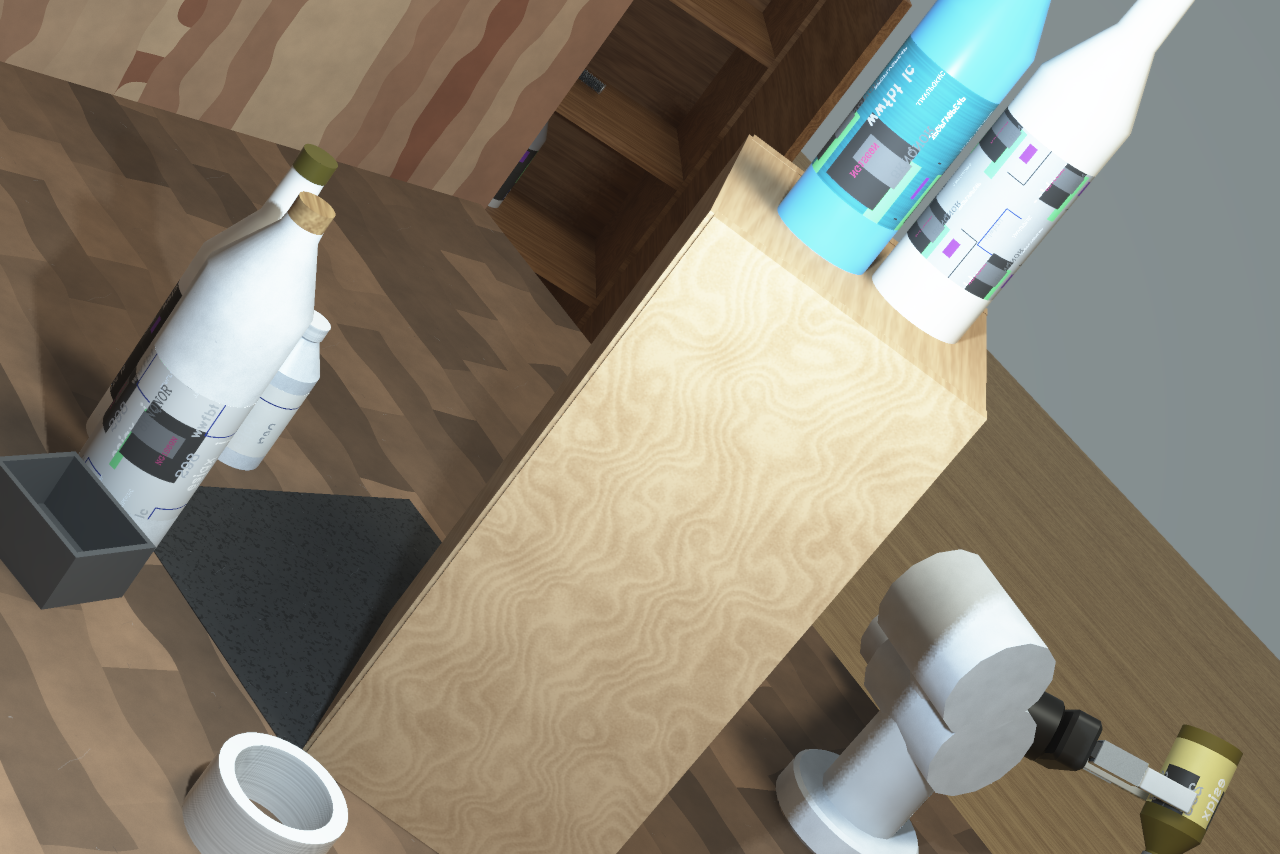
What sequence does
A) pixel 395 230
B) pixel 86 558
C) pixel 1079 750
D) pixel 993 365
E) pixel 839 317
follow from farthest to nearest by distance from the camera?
pixel 993 365 > pixel 395 230 > pixel 1079 750 > pixel 86 558 > pixel 839 317

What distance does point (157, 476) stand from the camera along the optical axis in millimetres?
1595

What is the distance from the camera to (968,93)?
1.426m

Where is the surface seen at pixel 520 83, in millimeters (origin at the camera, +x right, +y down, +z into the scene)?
(-145, -416, 2619)

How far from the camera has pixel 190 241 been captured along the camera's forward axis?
2.134m

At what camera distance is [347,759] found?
5.140 feet

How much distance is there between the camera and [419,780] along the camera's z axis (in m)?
1.563

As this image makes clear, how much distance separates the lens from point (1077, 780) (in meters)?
4.388

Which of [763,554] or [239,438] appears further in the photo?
[239,438]

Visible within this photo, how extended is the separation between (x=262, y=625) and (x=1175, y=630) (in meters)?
4.273

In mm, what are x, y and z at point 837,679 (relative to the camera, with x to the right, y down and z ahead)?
(206, 263, 2256)

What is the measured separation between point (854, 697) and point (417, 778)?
30.88 inches

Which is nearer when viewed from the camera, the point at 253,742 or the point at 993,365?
the point at 253,742

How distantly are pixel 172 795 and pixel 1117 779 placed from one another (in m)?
1.152

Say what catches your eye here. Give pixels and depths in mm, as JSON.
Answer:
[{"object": "bottle", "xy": [208, 367], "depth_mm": 1556}]

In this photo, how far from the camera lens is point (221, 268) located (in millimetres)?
1544

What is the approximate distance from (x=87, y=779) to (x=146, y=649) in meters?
0.166

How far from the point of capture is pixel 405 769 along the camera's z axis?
1562 mm
